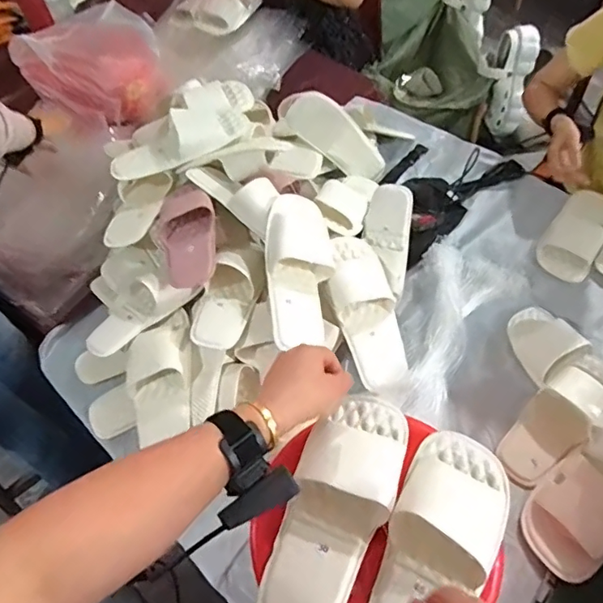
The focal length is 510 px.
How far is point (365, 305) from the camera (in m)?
0.821
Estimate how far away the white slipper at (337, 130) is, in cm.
107.4
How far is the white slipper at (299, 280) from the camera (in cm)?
82.2
